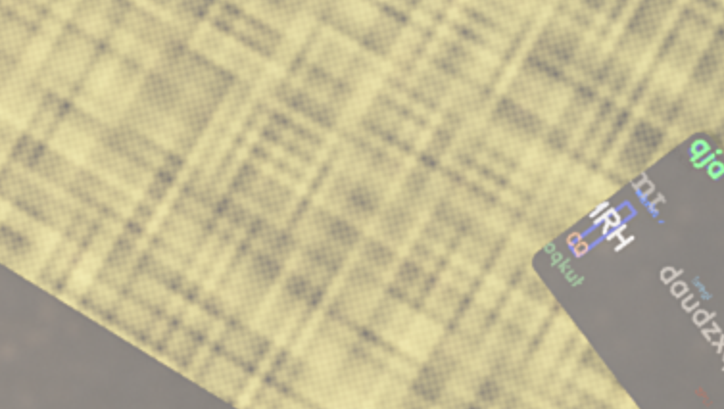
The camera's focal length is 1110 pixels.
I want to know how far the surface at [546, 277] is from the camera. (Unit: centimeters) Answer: Approximately 26.8cm
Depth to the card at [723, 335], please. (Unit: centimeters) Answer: Approximately 26.2cm
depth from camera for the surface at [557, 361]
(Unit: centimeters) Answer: Approximately 26.8cm
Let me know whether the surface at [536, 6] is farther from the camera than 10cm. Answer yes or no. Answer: Yes
